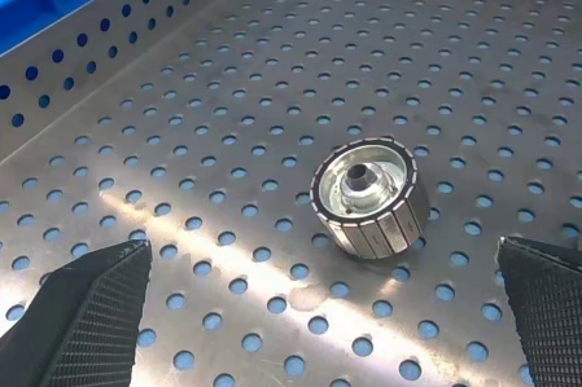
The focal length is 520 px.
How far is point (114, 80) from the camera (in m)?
0.294
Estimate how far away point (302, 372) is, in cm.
16.9
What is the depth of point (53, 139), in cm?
26.2
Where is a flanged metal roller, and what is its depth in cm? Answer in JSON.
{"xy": [368, 197], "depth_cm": 18.0}
